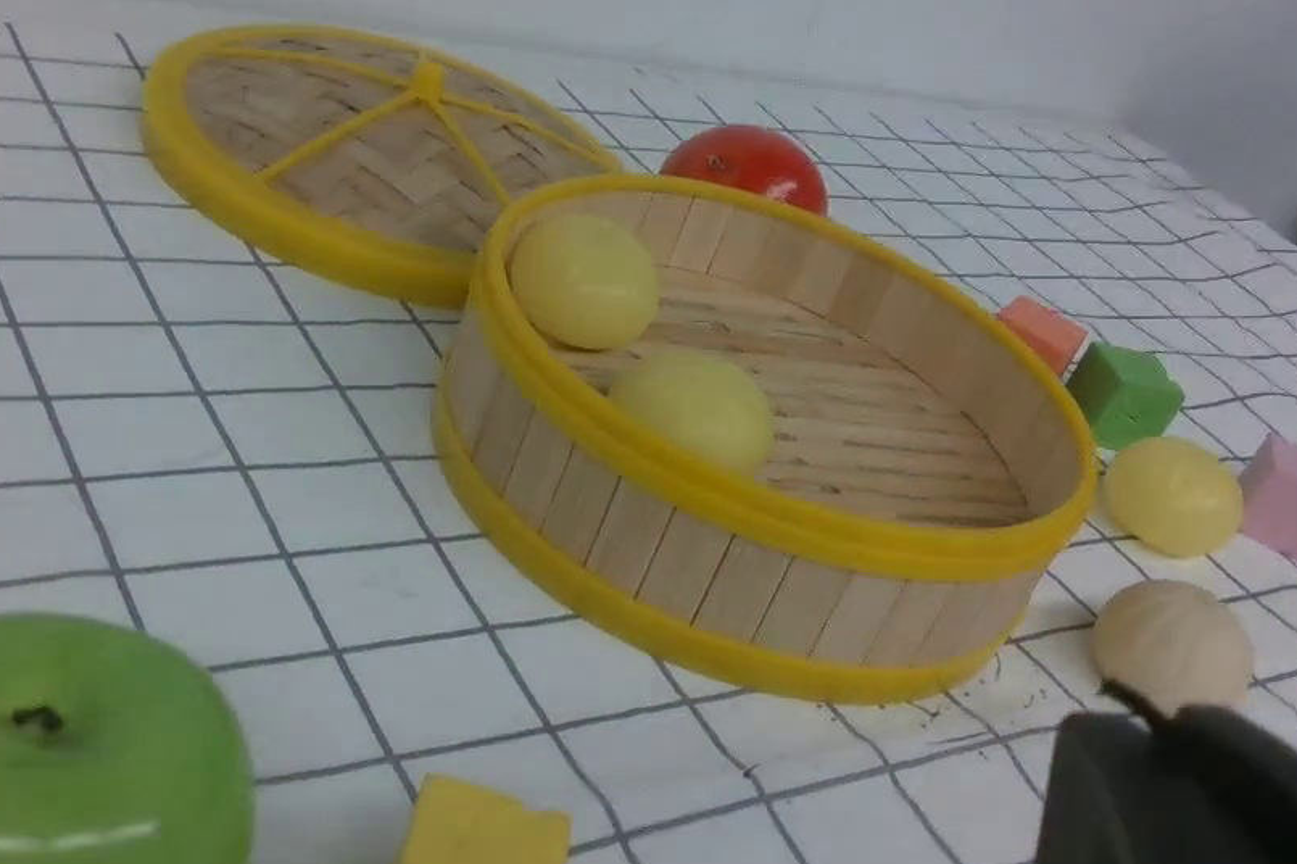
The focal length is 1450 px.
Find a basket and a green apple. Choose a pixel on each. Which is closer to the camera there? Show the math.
Basket: at (827, 584), depth ≈ 41.3 cm
Green apple: at (33, 777), depth ≈ 24.8 cm
Compare the depths: 24.8 < 41.3
Answer: green apple
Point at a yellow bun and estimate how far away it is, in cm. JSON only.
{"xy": [584, 281], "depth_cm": 50.9}
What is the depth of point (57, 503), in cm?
40.4
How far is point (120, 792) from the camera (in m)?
0.25
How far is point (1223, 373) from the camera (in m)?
0.78
